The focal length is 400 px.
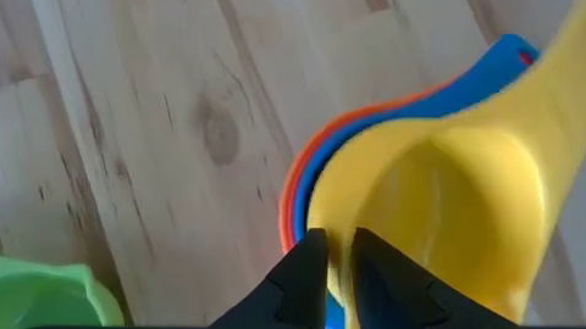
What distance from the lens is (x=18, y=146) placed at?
192 millimetres

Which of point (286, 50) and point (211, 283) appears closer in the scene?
point (211, 283)

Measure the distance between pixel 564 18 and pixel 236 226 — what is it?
0.221 metres

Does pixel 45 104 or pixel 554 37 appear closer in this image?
pixel 45 104

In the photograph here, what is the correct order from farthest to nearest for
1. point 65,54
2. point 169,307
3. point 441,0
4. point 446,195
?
point 441,0 → point 65,54 → point 169,307 → point 446,195

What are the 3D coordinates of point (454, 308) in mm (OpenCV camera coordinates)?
(26, 23, 61)

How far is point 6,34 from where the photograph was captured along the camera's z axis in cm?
20.3

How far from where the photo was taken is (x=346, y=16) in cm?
21.8

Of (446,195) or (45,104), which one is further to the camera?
(45,104)

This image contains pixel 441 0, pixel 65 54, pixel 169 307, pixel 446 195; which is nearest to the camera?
pixel 446 195

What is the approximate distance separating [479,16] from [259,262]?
183 mm

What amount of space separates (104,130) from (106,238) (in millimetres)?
52

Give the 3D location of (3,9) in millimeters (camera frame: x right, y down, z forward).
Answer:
(-146, -78, 206)

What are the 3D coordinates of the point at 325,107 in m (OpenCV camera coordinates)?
(0.017, -0.029, 0.206)

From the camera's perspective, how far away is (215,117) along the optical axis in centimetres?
20.1

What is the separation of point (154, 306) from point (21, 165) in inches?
3.64

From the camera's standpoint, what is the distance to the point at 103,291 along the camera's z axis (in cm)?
15.7

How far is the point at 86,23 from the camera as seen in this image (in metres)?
0.207

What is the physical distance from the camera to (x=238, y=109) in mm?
203

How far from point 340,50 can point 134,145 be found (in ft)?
0.381

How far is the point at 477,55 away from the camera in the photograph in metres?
0.218

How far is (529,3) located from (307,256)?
8.96 inches

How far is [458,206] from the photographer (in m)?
0.132
